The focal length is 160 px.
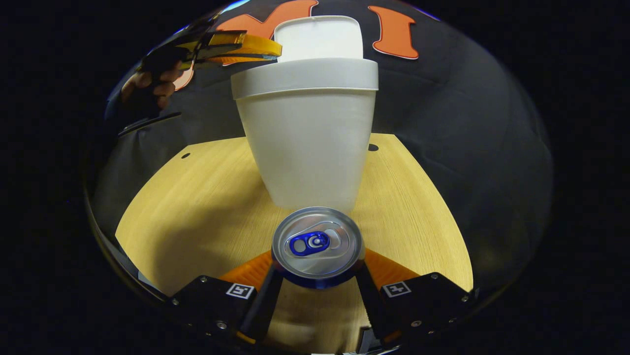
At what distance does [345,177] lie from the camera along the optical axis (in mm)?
224

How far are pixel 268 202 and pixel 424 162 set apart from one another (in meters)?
0.58

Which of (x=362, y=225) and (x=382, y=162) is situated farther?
(x=382, y=162)

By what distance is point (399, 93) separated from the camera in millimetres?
377

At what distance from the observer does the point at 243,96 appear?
0.16m

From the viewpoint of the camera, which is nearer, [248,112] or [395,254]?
[248,112]

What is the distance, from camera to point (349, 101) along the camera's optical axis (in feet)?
0.47

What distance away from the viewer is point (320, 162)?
21.0 cm

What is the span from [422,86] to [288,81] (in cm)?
48.2

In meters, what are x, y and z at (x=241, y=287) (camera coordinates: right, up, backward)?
(-0.044, -0.071, -0.065)

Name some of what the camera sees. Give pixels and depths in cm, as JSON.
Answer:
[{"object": "bin", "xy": [307, 148], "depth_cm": 19.7}, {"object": "light wooden table", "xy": [197, 197], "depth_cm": 33.7}, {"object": "silver pop can", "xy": [317, 244], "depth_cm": 9.8}]

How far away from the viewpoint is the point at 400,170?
0.37m

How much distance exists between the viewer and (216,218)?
285 mm

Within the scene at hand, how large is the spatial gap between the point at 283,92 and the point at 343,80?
0.217ft

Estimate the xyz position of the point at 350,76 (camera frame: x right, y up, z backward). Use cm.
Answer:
(3.5, 12.1, -12.2)

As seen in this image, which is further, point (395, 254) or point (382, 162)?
point (382, 162)

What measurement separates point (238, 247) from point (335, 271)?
221 millimetres

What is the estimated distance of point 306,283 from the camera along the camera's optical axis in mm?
86
